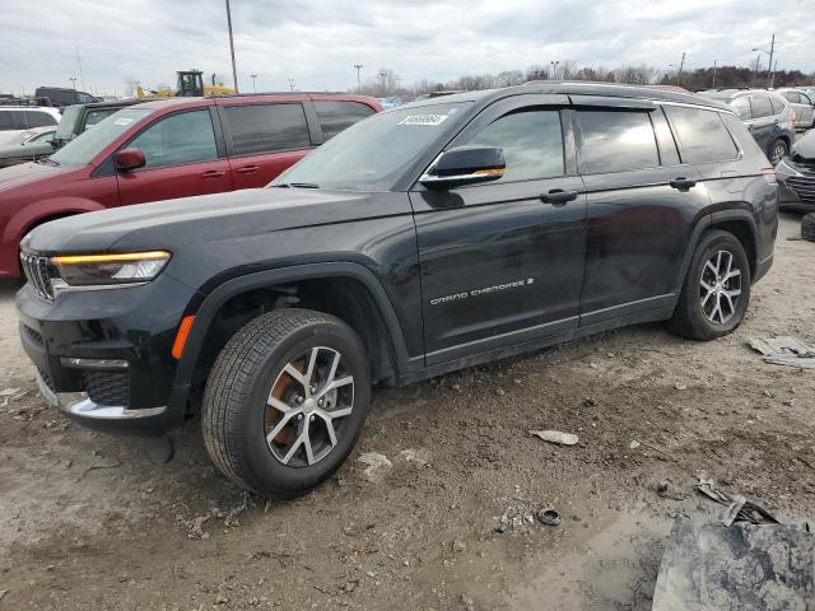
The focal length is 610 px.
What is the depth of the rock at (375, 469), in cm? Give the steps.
Opposite edges: (357, 462), (391, 462)
Actual span ≈ 16.5 cm
Span in pixels = 391 − 357 = 34 px
Distance from the camera = focal length × actual span / span in pixels = 610 × 16.5 / 34 = 296.0 cm
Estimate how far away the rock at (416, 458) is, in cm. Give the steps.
Opposite edges: (399, 455), (429, 455)
Actual span ≈ 15.2 cm
Span in pixels = 429 − 399 = 30 px
Distance from the camera = focal length × actual span / span in pixels = 610 × 15.2 / 30 = 309.1 cm
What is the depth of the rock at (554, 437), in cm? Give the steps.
Opposite edges: (530, 432), (578, 442)
Actual span ≈ 25.7 cm
Span in pixels = √((578 − 530)² + (442 − 432)²) = 49 px
Distance from the camera = focal length × actual span / span in pixels = 610 × 25.7 / 49 = 319.9 cm
